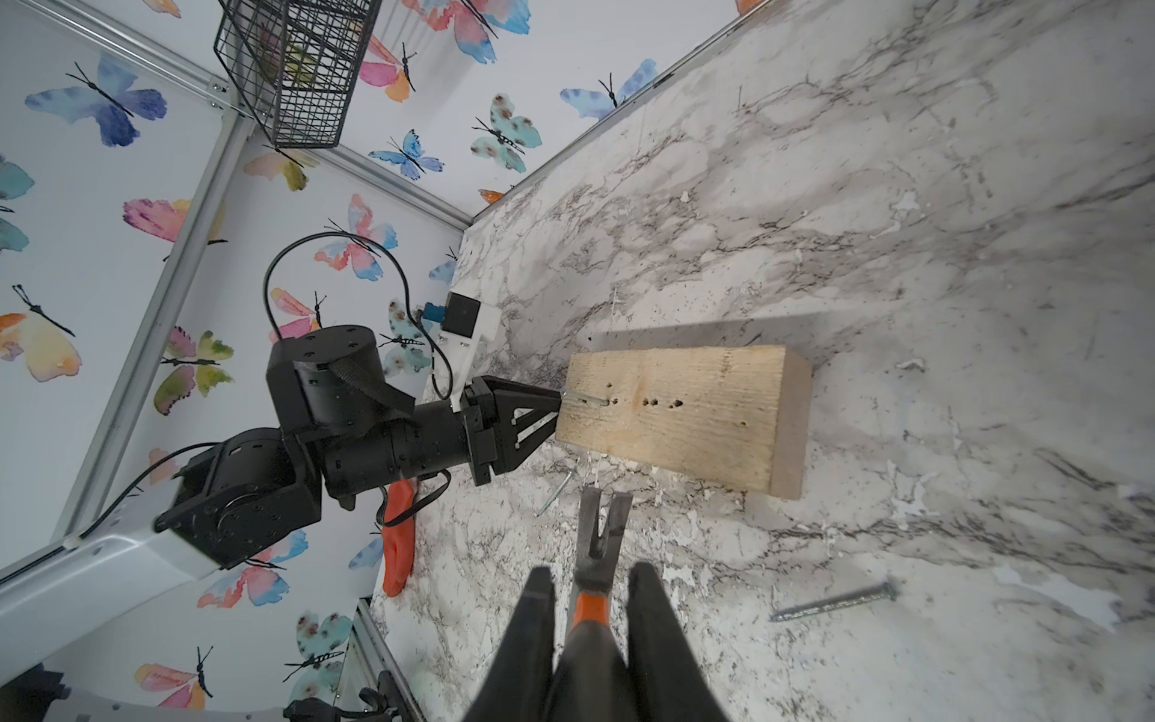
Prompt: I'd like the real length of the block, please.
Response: About 191mm

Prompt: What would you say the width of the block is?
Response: About 76mm

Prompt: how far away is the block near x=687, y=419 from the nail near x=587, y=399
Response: About 103mm

